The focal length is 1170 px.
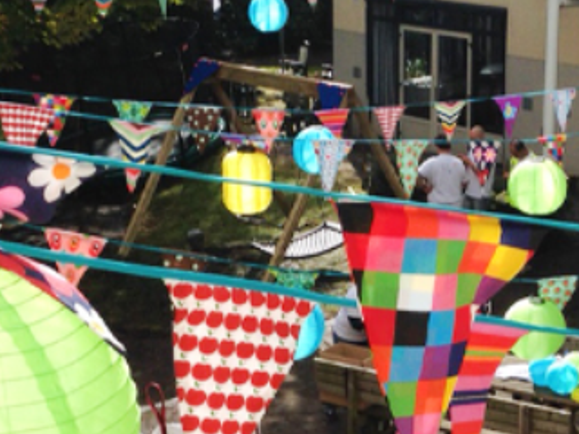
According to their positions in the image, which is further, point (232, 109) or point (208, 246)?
point (208, 246)

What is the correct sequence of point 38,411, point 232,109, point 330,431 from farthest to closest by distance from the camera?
1. point 232,109
2. point 330,431
3. point 38,411

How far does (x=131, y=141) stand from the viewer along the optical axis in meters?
9.11

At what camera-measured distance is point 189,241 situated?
14.8m

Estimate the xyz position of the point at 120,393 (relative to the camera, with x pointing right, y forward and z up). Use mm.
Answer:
(-486, 3409, -508)

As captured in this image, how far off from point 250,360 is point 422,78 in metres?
16.2

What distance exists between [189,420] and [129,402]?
82cm

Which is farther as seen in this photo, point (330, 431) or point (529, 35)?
point (529, 35)

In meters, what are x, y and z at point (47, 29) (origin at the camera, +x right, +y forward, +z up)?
(-3.15, 15.54, 2.45)

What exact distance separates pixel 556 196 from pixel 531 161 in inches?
15.4

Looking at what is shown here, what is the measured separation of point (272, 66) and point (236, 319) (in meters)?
24.5

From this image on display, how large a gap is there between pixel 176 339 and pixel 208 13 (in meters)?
21.2

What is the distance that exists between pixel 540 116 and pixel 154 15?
233 inches

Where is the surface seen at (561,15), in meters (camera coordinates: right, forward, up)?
(4.07, 17.35, 3.02)

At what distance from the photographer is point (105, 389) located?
3.32m

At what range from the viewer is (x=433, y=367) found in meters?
4.15

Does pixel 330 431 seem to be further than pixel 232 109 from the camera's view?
No

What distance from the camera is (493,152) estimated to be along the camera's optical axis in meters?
11.4

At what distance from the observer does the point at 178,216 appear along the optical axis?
1768 cm

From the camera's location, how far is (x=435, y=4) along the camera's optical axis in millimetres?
19224

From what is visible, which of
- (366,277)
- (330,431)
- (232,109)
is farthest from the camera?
(232,109)

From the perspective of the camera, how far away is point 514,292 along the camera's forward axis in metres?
14.0

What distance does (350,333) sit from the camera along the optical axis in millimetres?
10837
